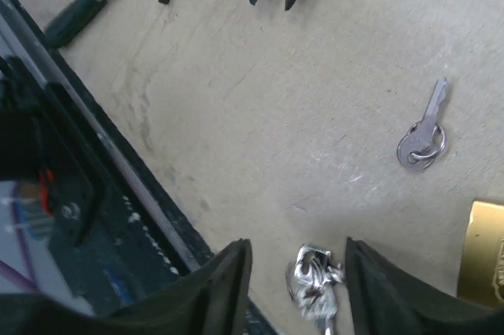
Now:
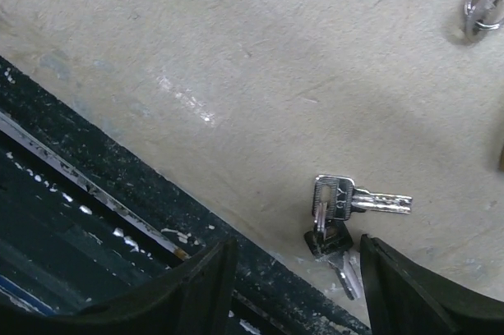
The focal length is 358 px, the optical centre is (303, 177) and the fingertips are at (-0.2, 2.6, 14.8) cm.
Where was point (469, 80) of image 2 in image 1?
[423, 202]
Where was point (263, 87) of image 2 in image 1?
[270, 196]
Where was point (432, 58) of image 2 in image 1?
[388, 181]
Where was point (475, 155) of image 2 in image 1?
[437, 274]
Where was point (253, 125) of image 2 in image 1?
[266, 225]
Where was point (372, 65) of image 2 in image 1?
[342, 184]
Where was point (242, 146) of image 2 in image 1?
[259, 240]
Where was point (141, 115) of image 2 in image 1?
[206, 210]
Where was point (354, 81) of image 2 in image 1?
[330, 197]
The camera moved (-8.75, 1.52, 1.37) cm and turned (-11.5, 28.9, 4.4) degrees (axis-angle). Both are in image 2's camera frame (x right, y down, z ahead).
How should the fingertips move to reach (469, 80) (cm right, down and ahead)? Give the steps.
Match in image 1: (423, 202)
Lens distortion: small
Corrected for the turn = (423, 202) rotated by (11.5, -28.9, -4.4) degrees = (236, 127)
Parallax in x = 236 − 469 = -233 px
Pixels from centre = 236 − 303 = -67 px
Depth = (focal length × move right − pixels from centre × move ahead) ÷ parallax = (358 × (-8.75) − (-67) × 1.37) ÷ (-233) = (-3132.5 − (-91.79)) ÷ (-233) = -3040.71 ÷ (-233) = 13.1 cm
Right of the camera = (x − centre x) × depth ÷ focal length = (469 − 303) × 13.1 ÷ 358 = 6.1 cm
Down from the camera = (y − centre y) × depth ÷ focal length = (80 − 177) × 13.1 ÷ 358 = -3.5 cm
Offset = (right, down, depth) − fingertips = (6.1, -3.5, 13.1) − (-0.2, 2.6, 14.8) = (6.3, -6.1, -1.7) cm
Is that point where the fingertips would close? no
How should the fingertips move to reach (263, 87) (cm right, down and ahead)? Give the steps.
Match in image 1: (270, 196)
Lens distortion: small
Corrected for the turn = (270, 196) rotated by (11.5, -28.9, -4.4) degrees = (57, 130)
Parallax in x = 57 − 263 = -206 px
Pixels from centre = 57 − 303 = -246 px
Depth = (focal length × move right − pixels from centre × move ahead) ÷ parallax = (358 × (-8.75) − (-246) × 1.37) ÷ (-206) = (-3132.5 − (-337.02)) ÷ (-206) = -2795.48 ÷ (-206) = 13.6 cm
Right of the camera = (x − centre x) × depth ÷ focal length = (263 − 303) × 13.6 ÷ 358 = -1.5 cm
Down from the camera = (y − centre y) × depth ÷ focal length = (87 − 177) × 13.6 ÷ 358 = -3.4 cm
Offset = (right, down, depth) − fingertips = (-1.5, -3.4, 13.6) − (-0.2, 2.6, 14.8) = (-1.3, -6.0, -1.2) cm
Is that point where the fingertips would close? no
